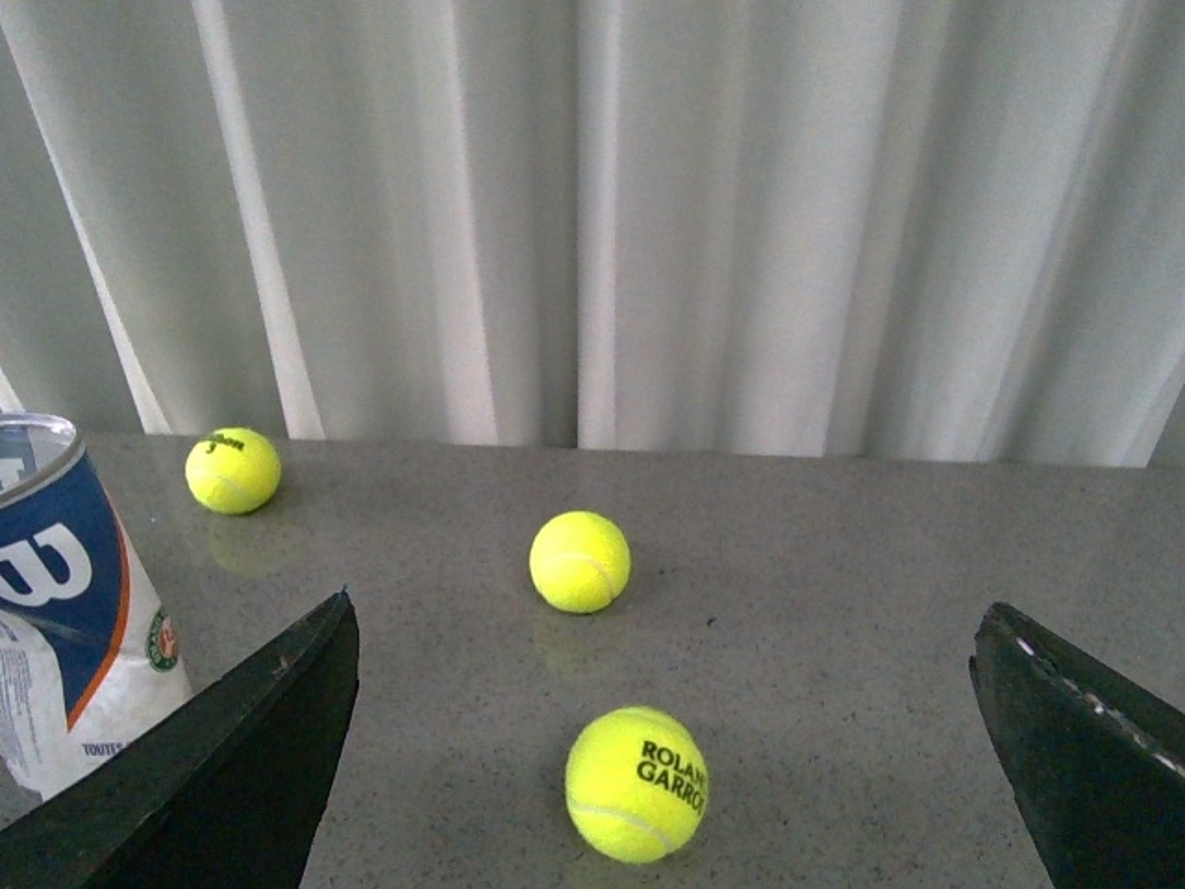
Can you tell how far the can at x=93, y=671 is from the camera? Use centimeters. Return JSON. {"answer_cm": 28.0}
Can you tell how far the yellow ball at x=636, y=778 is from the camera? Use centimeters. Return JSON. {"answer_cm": 32.6}
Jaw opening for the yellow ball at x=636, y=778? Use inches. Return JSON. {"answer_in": 2.5}
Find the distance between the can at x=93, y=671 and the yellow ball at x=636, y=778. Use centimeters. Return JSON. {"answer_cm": 22.4}
